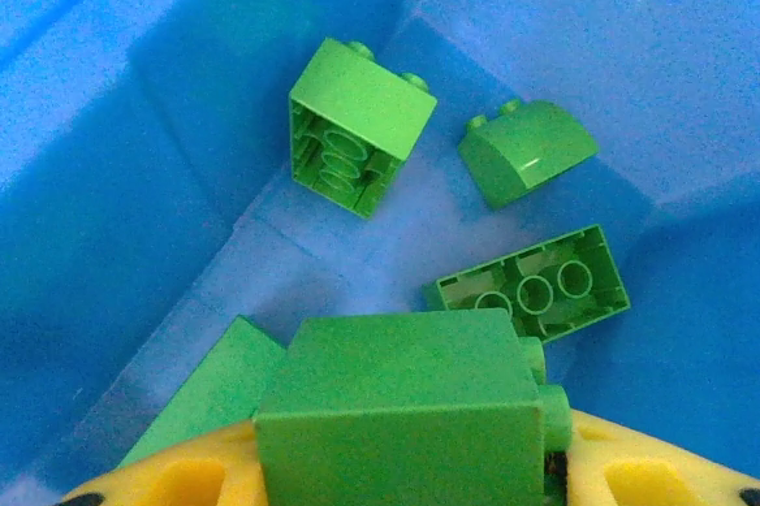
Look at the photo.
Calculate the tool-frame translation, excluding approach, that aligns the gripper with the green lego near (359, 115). 0.5 inches left, 1.8 inches up
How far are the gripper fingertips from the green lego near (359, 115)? about 2.9 inches
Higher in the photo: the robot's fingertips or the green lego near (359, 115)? the green lego near (359, 115)
